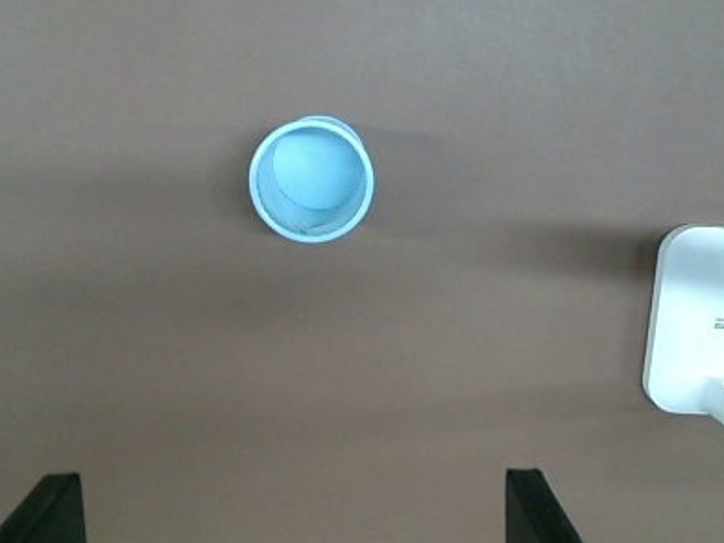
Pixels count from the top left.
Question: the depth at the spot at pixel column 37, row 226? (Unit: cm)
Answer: around 61.8cm

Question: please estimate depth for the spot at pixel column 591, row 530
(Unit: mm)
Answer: around 690mm

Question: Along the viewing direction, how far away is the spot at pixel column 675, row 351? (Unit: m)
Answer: around 0.624m

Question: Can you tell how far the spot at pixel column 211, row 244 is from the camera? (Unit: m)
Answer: around 0.621m

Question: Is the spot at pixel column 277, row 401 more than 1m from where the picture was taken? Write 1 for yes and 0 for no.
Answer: 0

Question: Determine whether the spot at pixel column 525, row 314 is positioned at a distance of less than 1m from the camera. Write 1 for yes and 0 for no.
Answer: 1

